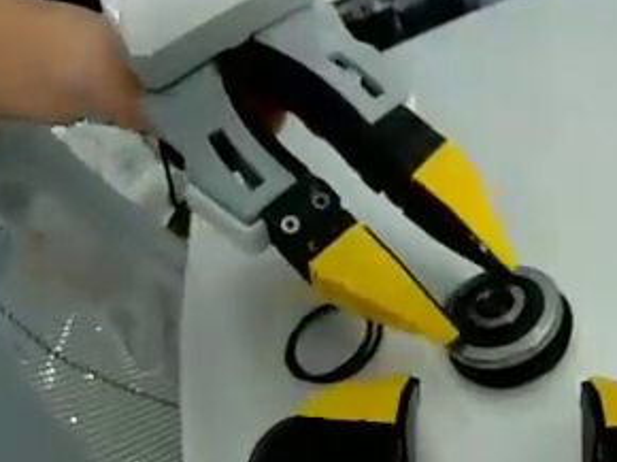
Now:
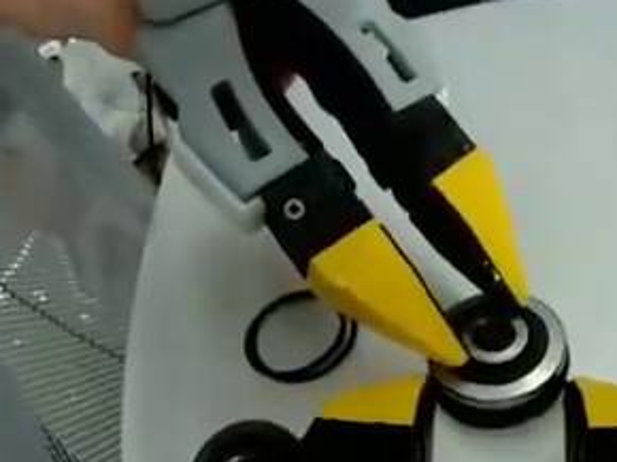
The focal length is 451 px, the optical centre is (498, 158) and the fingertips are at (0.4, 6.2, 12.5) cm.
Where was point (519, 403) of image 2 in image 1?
[524, 359]
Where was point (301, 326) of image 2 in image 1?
[332, 333]
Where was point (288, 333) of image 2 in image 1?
[321, 340]
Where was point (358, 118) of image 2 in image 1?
[343, 137]
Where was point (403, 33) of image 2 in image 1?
[373, 56]
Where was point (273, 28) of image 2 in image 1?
[253, 76]
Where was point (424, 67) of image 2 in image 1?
[395, 82]
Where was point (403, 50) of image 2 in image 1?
[370, 71]
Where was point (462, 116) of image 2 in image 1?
[433, 118]
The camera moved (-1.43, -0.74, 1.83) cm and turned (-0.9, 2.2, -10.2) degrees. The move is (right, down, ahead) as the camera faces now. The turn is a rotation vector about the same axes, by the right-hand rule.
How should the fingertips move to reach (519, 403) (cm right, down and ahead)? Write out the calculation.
Same point in image 1: (524, 359)
Lens distortion: too large to triangulate
Estimated depth ~ 11.1 cm
Right of the camera ~ 0.6 cm
Down from the camera ~ 6.7 cm
From the fingertips = (right, down, depth) - fingertips = (0.6, 6.7, 11.1) - (0.4, 6.2, 12.5) = (0.2, 0.5, -1.4) cm
Between the fingers? yes
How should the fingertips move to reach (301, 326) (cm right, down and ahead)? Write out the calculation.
Same point in image 1: (332, 333)
Lens distortion: too large to triangulate
Estimated depth ~ 15.6 cm
Right of the camera ~ -7.8 cm
Down from the camera ~ 6.6 cm
From the fingertips = (right, down, depth) - fingertips = (-7.8, 6.6, 15.6) - (0.4, 6.2, 12.5) = (-8.2, 0.4, 3.1) cm
Between the fingers? no
